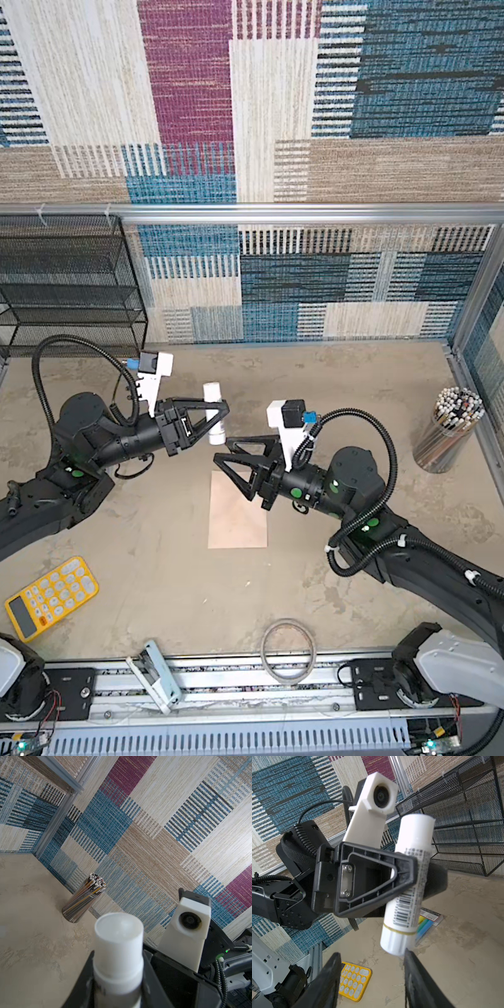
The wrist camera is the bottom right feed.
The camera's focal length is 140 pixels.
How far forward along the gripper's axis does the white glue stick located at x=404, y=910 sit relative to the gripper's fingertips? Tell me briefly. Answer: The white glue stick located at x=404, y=910: 0.5 in.
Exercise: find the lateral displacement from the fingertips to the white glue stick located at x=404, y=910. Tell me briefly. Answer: That's 0.9 in right.
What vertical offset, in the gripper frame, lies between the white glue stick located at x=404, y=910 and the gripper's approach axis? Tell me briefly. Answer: Offset is 1.1 in up.
